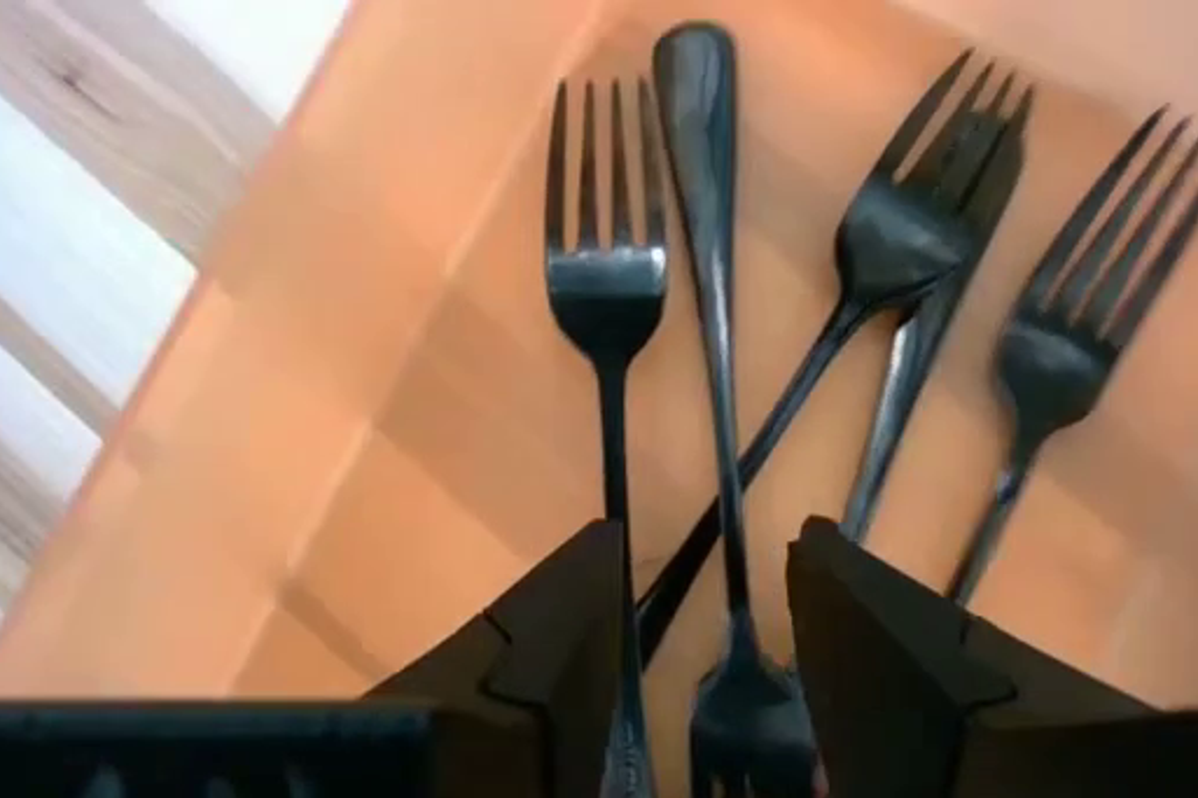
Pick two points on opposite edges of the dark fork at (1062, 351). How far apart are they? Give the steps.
Actual size ≈ 2.4 cm
Edges: (1010, 321), (1107, 377)
Apparent size = √((1107 − 1010)² + (377 − 321)²) = 112 px
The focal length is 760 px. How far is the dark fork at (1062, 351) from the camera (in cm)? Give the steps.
Depth = focal length × actual size ÷ apparent size = 760 × 2.4 ÷ 112 = 16.3 cm
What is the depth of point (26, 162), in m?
0.18
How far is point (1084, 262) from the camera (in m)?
0.17
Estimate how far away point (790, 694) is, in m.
0.16
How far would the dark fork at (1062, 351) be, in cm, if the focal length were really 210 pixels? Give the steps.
Depth = focal length × actual size ÷ apparent size = 210 × 2.4 ÷ 112 = 4.5 cm
